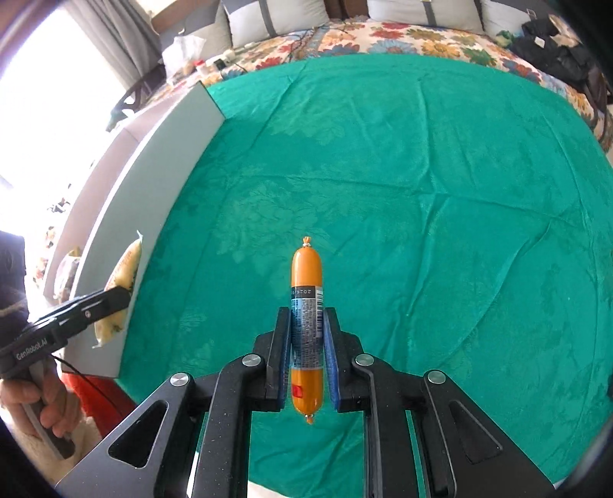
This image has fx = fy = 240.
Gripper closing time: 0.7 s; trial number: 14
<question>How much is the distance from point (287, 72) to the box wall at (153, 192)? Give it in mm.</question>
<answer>347 mm</answer>
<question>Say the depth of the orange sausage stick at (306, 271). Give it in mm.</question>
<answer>107 mm</answer>
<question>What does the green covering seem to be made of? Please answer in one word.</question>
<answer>Fabric</answer>
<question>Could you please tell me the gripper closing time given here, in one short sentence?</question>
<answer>The gripper closing time is 0.7 s.</answer>
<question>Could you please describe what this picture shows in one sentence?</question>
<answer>A black gripper is positioned around an orange, sausage-shaped package over a green cloth, with a white-walled box and another hand-held gripper on the left and cushions in the background.</answer>
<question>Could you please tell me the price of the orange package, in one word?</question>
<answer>Unknown</answer>
